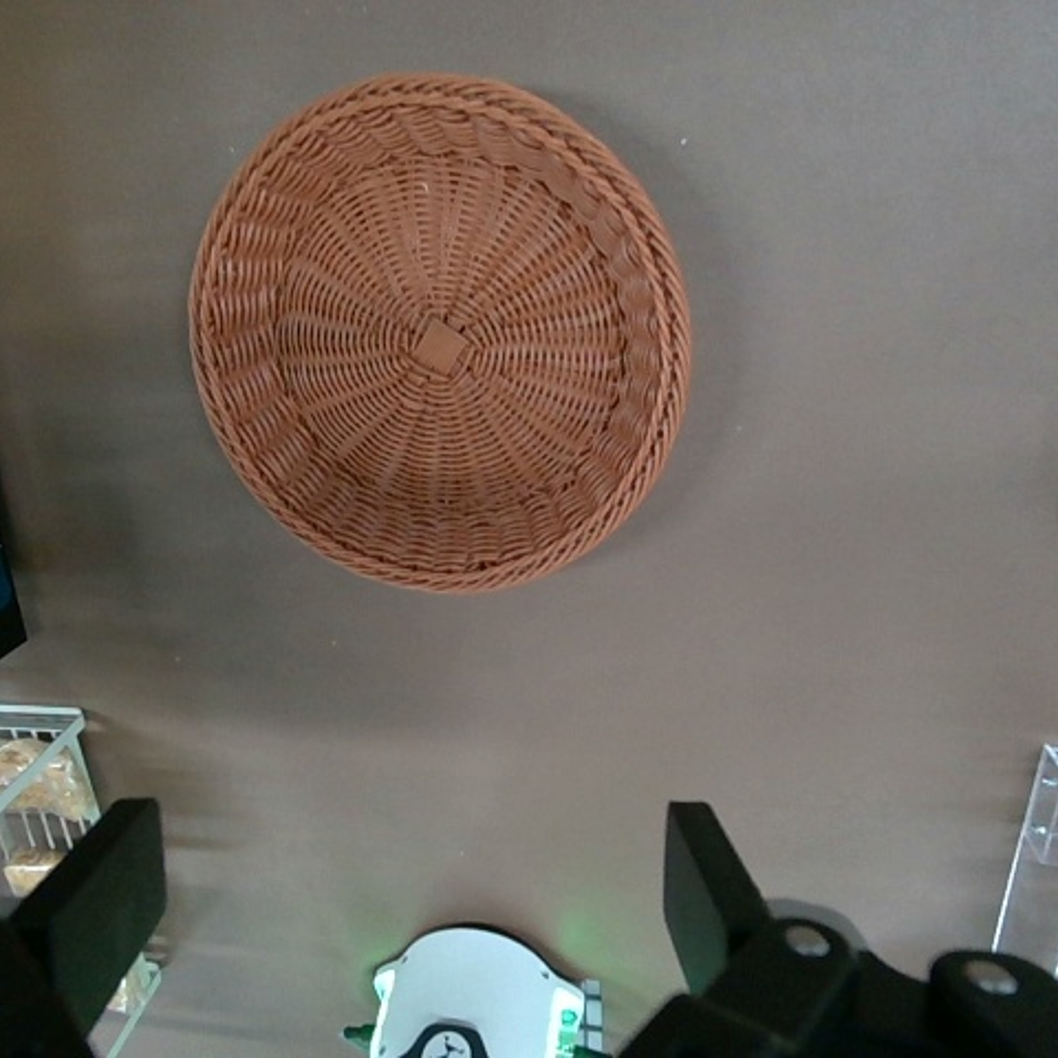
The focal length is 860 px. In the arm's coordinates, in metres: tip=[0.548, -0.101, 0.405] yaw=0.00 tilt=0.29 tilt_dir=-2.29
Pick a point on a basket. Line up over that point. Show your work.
Basket: pixel (441, 307)
Going straight down, the gripper lands at: (585, 388)
Offset right in the image ≈ -0.087 m
Offset up in the image ≈ 0.047 m
Image right, in the arm's axes = (cos(yaw), sin(yaw)) = (cos(0.00), sin(0.00)) = (1.000, 0.000)
Image up, in the arm's axes = (-sin(yaw), cos(yaw)) = (0.000, 1.000)
Move = offset right × image right + offset up × image up = -0.087 × (1.000, 0.000) + 0.047 × (0.000, 1.000) = (-0.087, 0.047) m
Goal = tip + move = (0.548, -0.101) + (-0.087, 0.047) = (0.461, -0.054) m
Length of the move = √((-0.087)² + 0.047²) = 0.099 m
Lined up before the move (within 0.02 m)? 0.099 ≥ 0.02, so no
